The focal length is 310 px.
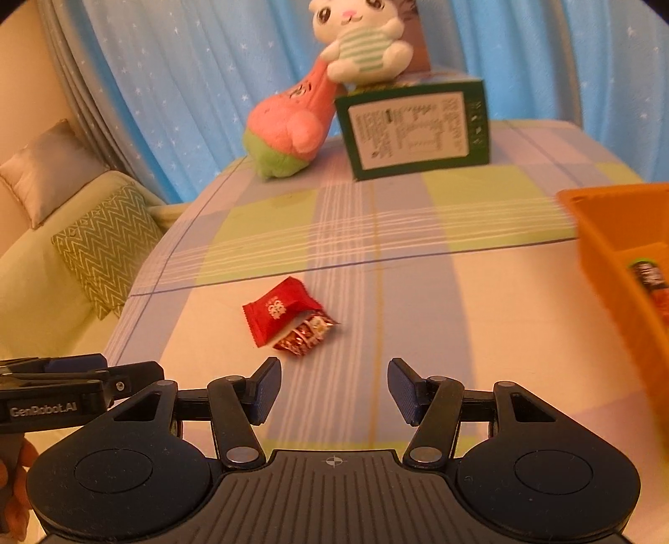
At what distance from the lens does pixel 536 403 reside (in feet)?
0.23

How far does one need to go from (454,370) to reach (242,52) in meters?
0.86

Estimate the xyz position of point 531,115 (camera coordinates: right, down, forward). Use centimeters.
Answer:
(46.7, -41.0, 54.4)

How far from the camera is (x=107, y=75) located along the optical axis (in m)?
0.78

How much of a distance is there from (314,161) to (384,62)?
23.4 centimetres

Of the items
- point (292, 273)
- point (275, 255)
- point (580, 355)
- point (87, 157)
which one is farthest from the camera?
point (87, 157)

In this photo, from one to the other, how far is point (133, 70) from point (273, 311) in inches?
46.64

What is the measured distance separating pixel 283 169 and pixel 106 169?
114.9 cm

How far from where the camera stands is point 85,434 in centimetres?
5.1

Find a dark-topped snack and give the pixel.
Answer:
(647, 275)

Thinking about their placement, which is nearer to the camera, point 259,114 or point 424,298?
point 424,298

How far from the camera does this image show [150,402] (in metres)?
0.07

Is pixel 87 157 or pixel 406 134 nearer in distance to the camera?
pixel 406 134

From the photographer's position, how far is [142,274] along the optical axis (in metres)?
0.41

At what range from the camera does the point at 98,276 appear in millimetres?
870

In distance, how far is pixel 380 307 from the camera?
263mm

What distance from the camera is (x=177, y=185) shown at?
3.823ft

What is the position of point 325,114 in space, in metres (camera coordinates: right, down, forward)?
(-0.013, -0.287, 0.456)
